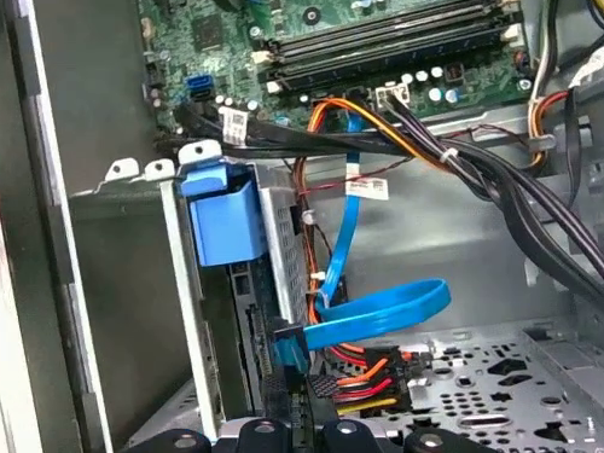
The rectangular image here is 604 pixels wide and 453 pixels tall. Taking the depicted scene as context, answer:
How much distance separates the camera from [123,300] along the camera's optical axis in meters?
0.25

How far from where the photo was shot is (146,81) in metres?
0.32

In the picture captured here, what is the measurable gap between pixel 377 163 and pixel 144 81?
0.558 feet

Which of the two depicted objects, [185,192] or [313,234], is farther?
[313,234]

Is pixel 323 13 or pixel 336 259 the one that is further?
pixel 323 13

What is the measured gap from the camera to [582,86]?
0.759 ft

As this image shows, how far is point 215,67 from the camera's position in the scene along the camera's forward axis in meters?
0.32

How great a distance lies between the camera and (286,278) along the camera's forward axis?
197 millimetres

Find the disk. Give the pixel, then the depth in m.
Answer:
[224,224], 0.184 m

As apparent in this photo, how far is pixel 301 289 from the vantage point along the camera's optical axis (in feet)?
0.77

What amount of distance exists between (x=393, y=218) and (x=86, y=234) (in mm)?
198

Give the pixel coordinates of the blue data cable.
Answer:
(378, 309)

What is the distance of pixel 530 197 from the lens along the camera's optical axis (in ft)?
0.76

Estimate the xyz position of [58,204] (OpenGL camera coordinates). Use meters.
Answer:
(-0.097, 0.009, -0.183)

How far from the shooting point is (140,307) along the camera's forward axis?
0.27 metres

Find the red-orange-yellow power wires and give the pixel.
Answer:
(365, 377)

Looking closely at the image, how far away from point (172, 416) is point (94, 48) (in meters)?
0.20

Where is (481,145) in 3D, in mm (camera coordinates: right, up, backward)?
(115, 52, -315)

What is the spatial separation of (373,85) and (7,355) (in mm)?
362

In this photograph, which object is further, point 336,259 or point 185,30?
point 185,30
